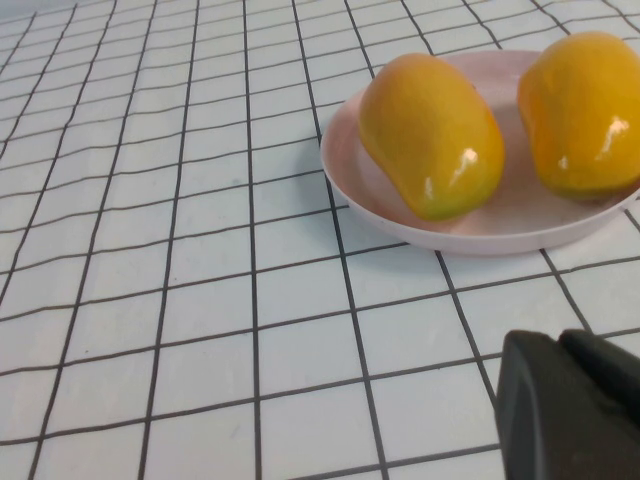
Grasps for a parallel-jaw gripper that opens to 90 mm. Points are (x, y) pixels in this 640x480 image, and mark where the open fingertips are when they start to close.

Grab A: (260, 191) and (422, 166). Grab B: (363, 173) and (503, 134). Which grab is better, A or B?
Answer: B

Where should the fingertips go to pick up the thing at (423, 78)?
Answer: [[345, 157], [510, 138]]

